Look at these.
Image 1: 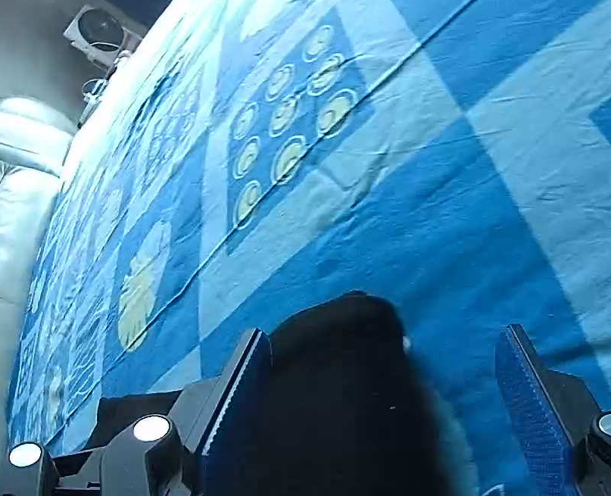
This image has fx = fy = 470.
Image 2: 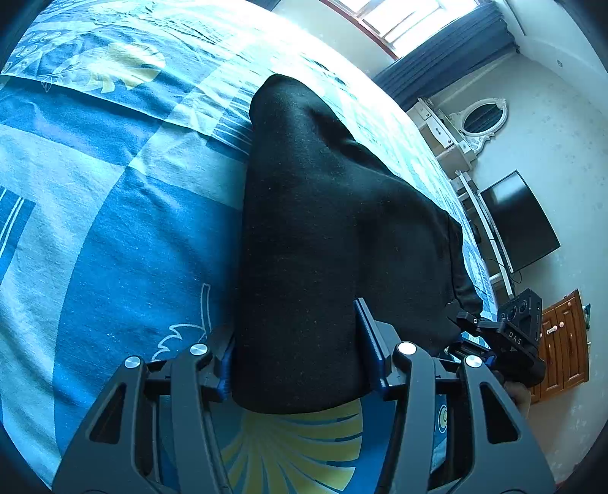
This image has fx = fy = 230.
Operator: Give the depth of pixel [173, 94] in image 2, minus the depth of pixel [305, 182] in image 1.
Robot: -0.124 meters
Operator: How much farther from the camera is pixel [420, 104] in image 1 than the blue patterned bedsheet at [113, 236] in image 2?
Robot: 0.131 meters
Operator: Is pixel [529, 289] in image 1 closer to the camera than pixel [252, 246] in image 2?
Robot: No
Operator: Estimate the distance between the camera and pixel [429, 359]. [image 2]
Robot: 0.070 meters
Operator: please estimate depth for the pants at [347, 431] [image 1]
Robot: 0.141 meters
